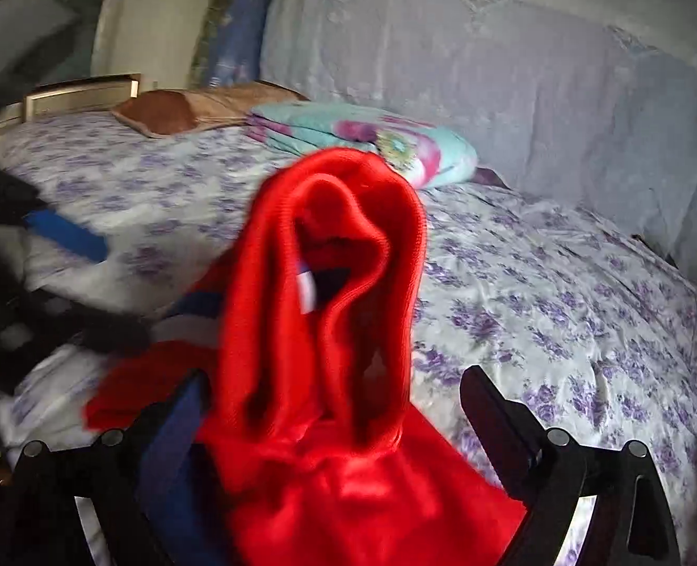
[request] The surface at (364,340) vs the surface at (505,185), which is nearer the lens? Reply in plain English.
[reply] Of the surface at (364,340) and the surface at (505,185), the shallower in depth is the surface at (364,340).
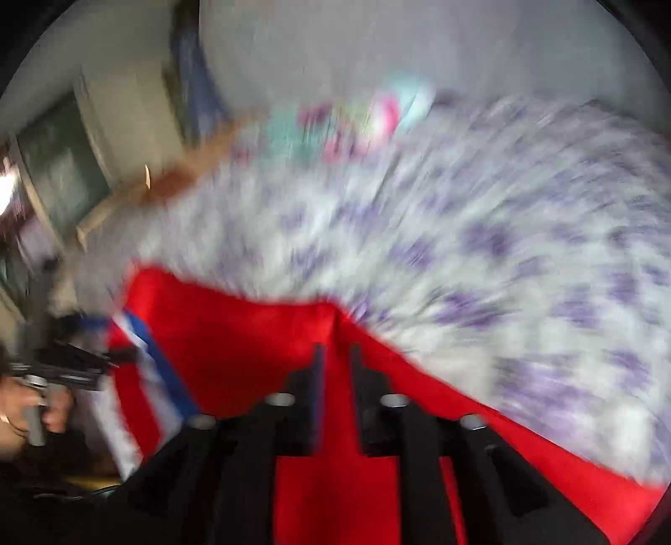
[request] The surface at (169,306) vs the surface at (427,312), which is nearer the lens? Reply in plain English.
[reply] Of the surface at (169,306) and the surface at (427,312), the shallower in depth is the surface at (427,312).
